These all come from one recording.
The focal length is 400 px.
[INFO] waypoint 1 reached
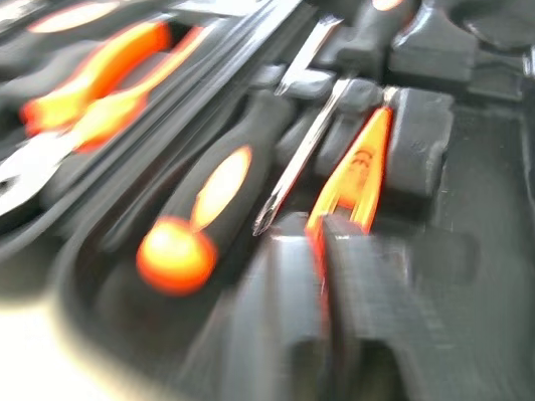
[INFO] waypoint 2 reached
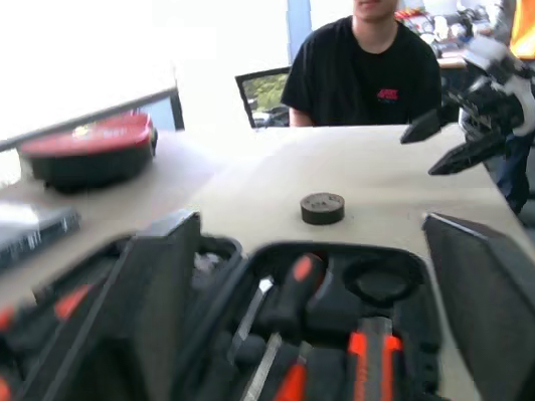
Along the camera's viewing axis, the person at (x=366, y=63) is one hundred six centimetres out.
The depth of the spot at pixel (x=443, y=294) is nine centimetres.
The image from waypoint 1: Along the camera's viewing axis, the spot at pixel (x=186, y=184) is thirteen centimetres out.
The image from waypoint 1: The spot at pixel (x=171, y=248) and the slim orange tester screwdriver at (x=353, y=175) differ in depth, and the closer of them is the spot at pixel (x=171, y=248).
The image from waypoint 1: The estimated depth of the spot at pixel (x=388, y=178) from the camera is fourteen centimetres.
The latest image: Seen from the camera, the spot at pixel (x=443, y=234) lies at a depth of nine centimetres.
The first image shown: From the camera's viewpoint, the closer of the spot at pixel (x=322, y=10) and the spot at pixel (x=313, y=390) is the spot at pixel (x=313, y=390).
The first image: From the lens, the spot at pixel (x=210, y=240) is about twelve centimetres away.
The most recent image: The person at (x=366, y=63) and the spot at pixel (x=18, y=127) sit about eighty-six centimetres from each other.
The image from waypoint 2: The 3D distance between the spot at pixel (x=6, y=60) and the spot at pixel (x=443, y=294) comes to one hundred six centimetres.
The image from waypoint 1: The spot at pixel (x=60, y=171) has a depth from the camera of fourteen centimetres.
